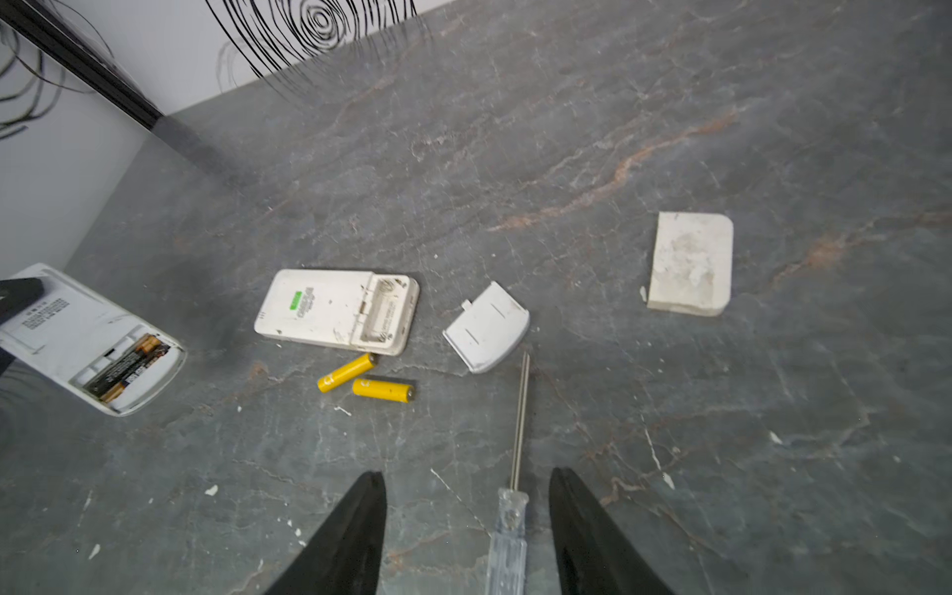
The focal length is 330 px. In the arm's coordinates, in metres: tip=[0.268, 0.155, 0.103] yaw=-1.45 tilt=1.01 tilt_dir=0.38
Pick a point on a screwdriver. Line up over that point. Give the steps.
Screwdriver: at (507, 542)
Where the gripper would land: (533, 484)
Offset right in the image ≈ -0.015 m
Offset up in the image ≈ -0.024 m
Image right, in the arm's axes = (cos(yaw), sin(yaw)) = (cos(-1.45), sin(-1.45)) = (0.121, -0.993)
Image up, in the arm's axes = (-sin(yaw), cos(yaw)) = (0.993, 0.121)
Move = offset right · image right + offset up · image up = -0.015 · (0.121, -0.993) + (-0.024) · (0.993, 0.121) = (-0.026, 0.012) m
New position = tip + move = (0.268, 0.155) + (-0.026, 0.012) = (0.242, 0.167) m
Distance to move = √((-0.026)² + 0.012²) = 0.029 m
Lined up before the move (within 0.02 m)? 0.029 ≥ 0.02, so no
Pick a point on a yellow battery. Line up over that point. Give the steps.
Yellow battery: at (365, 362)
Where the gripper would land: (533, 484)
Offset right in the image ≈ -0.106 m
Offset up in the image ≈ 0.070 m
Image right, in the arm's axes = (cos(yaw), sin(yaw)) = (cos(-1.45), sin(-1.45)) = (0.121, -0.993)
Image up, in the arm's axes = (-sin(yaw), cos(yaw)) = (0.993, 0.121)
Move = offset right · image right + offset up · image up = -0.106 · (0.121, -0.993) + 0.070 · (0.993, 0.121) = (0.057, 0.114) m
New position = tip + move = (0.268, 0.155) + (0.057, 0.114) = (0.325, 0.269) m
Distance to move = √(0.057² + 0.114²) = 0.127 m
Lined up before the move (within 0.02 m)? 0.127 ≥ 0.02, so no
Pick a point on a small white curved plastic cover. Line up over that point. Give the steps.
Small white curved plastic cover: at (484, 333)
Where the gripper would land: (533, 484)
Offset right in the image ≈ -0.021 m
Offset up in the image ≈ 0.080 m
Image right, in the arm's axes = (cos(yaw), sin(yaw)) = (cos(-1.45), sin(-1.45)) = (0.121, -0.993)
Image up, in the arm's axes = (-sin(yaw), cos(yaw)) = (0.993, 0.121)
Move = offset right · image right + offset up · image up = -0.021 · (0.121, -0.993) + 0.080 · (0.993, 0.121) = (0.077, 0.031) m
New position = tip + move = (0.268, 0.155) + (0.077, 0.031) = (0.345, 0.186) m
Distance to move = √(0.077² + 0.031²) = 0.083 m
Lined up before the move (within 0.02 m)? 0.083 ≥ 0.02, so no
